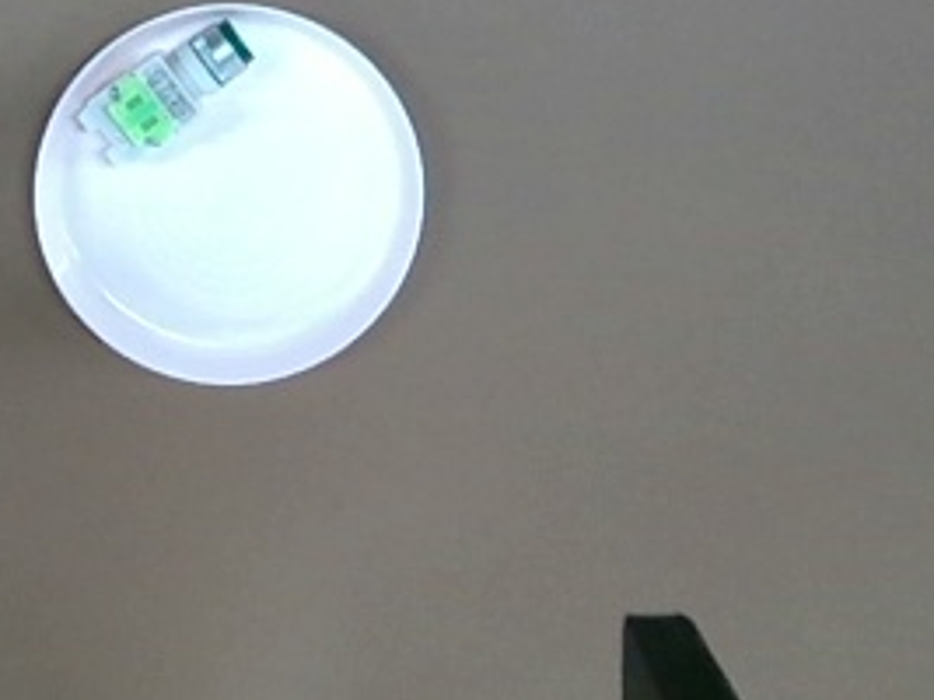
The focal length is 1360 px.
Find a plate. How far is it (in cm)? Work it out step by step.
Location: (229, 253)
Edge pixels: (36, 194), (425, 194)
Span in pixels = 425 - 36 = 389 px
Real span ~ 18.5 cm
Distance from the camera = focal length * real span / span in pixels = 1360 * 18.5 / 389 = 64.7 cm
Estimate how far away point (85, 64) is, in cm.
64.4
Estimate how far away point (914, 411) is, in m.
0.706
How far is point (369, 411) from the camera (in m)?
0.686
